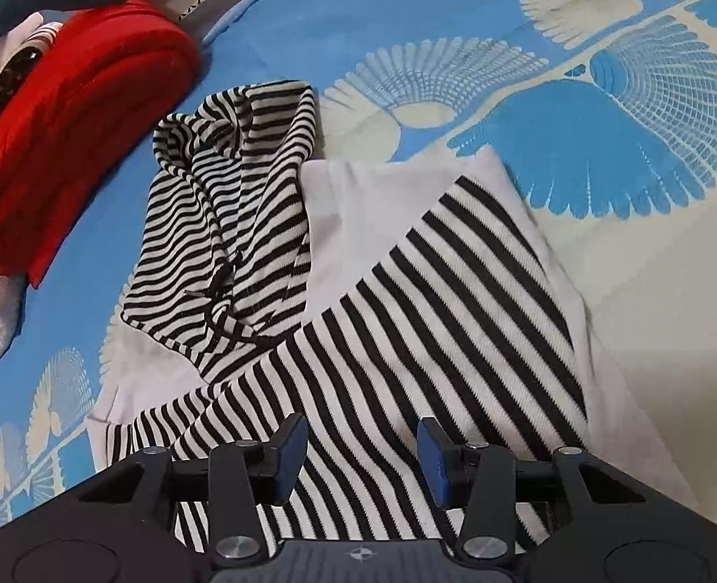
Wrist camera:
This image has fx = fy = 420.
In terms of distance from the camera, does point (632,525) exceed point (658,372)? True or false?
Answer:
false
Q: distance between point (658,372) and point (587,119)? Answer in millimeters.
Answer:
178mm
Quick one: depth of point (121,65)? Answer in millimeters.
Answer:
492mm
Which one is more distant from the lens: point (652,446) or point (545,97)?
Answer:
point (545,97)
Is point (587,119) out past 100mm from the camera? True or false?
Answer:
true
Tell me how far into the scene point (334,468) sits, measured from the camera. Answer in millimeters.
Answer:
238mm
